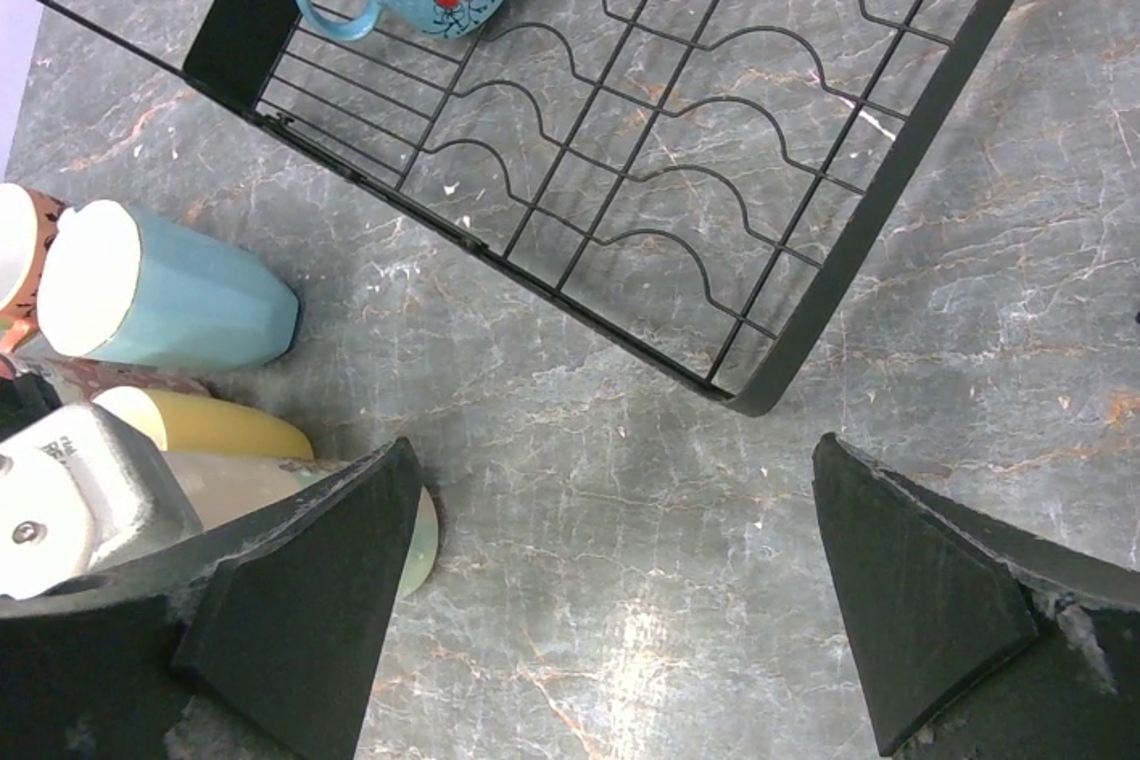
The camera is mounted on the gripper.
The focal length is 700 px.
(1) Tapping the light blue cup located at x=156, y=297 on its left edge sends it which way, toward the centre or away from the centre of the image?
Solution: toward the centre
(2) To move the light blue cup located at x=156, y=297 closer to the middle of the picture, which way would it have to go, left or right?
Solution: right
